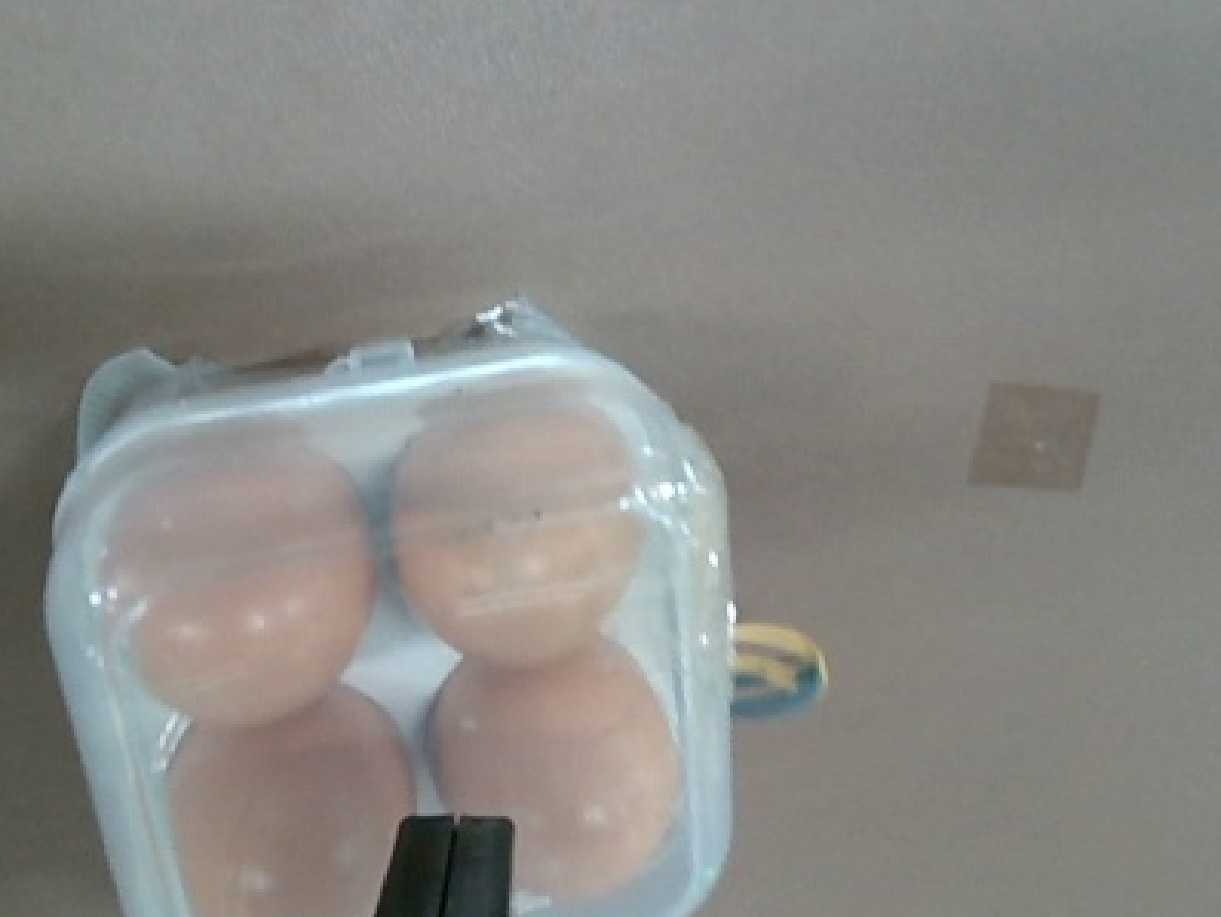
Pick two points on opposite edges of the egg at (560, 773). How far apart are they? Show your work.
Physical size ≈ 3.9 cm
Edge pixels: (443, 793), (676, 754)
Apparent size = √((676 - 443)² + (793 - 754)²) = 236 px
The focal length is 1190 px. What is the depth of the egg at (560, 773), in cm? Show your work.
Depth = focal length · physical size / apparent size = 1190 · 3.9 / 236 = 19.7 cm
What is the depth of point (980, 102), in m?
0.241
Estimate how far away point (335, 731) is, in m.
0.194
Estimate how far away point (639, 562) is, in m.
0.185
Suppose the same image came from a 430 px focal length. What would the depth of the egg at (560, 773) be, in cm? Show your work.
Depth = focal length · physical size / apparent size = 430 · 3.9 / 236 = 7.1 cm
